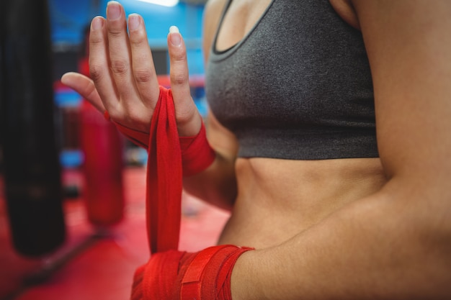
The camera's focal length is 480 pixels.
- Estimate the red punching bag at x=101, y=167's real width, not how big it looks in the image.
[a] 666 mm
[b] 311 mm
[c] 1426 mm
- b
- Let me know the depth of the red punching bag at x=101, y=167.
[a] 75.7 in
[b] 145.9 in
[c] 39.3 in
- b
